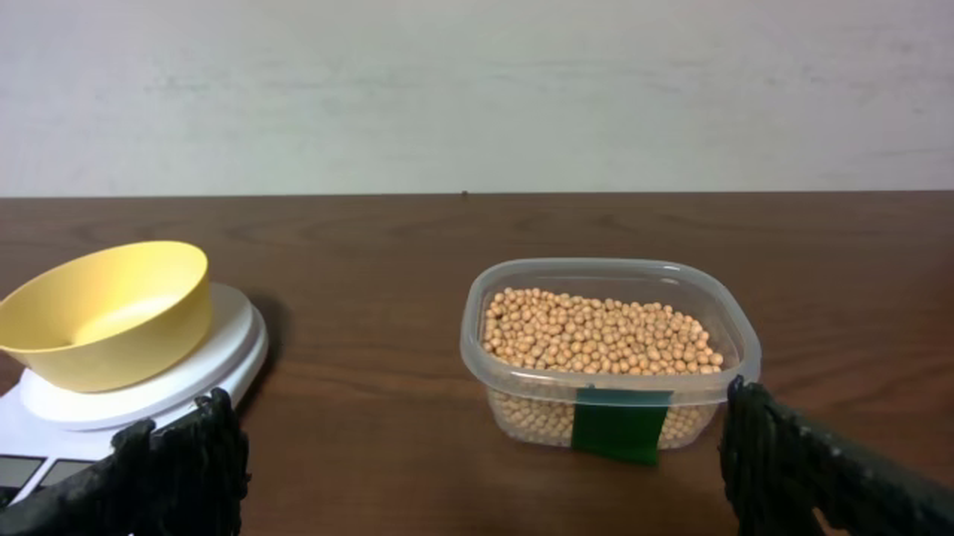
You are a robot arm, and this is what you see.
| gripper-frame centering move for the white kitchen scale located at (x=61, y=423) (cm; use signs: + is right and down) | (-25, 13) |
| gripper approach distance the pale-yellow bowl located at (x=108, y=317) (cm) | 22 |
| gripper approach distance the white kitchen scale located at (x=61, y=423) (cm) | 15 |
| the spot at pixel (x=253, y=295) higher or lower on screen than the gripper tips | higher |
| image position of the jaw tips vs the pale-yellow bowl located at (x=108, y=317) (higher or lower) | lower |
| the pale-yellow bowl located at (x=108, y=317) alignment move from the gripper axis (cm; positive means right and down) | (-26, 10) |
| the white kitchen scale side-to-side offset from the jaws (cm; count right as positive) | -25 |
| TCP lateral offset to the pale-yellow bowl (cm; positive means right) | -26 |
